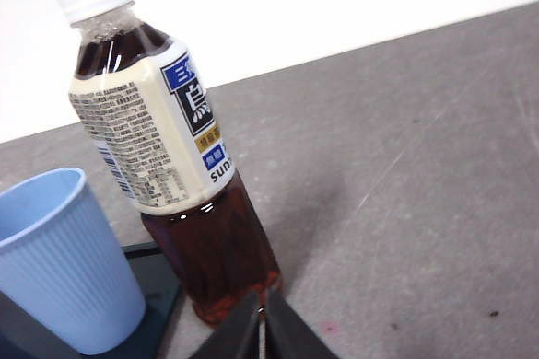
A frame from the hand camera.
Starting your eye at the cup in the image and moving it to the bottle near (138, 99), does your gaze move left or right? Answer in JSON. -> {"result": "right"}
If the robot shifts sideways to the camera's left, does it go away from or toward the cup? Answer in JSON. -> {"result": "toward"}
